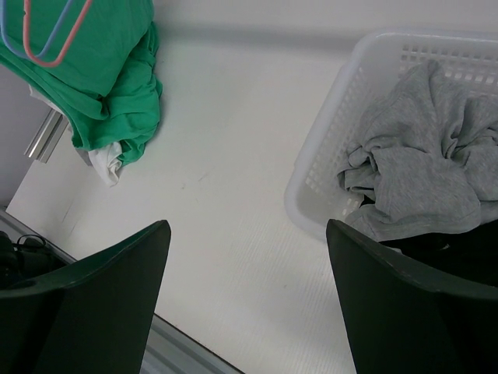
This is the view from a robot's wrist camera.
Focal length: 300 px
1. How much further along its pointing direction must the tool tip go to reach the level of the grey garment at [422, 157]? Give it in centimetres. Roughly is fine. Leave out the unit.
12
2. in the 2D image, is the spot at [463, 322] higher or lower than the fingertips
lower
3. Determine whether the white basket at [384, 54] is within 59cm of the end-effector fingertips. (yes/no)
yes
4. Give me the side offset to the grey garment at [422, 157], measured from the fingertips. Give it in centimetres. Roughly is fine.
right 17
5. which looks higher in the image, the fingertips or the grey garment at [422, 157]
the grey garment at [422, 157]
